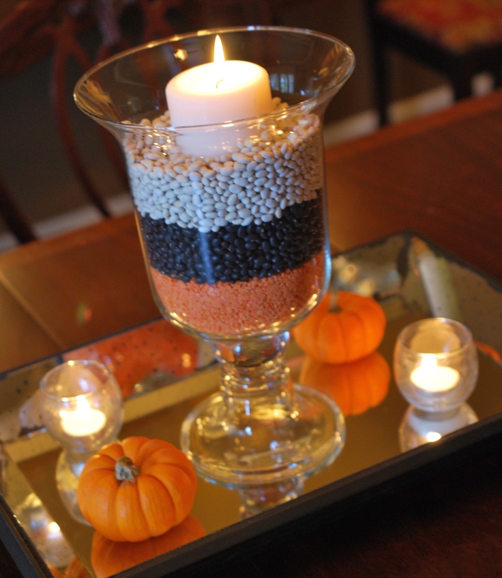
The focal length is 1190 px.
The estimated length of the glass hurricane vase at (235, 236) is 33 centimeters.
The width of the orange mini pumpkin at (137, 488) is 8 centimeters.
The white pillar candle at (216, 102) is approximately 7 centimeters in width.
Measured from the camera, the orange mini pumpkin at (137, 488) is 80 centimeters away.
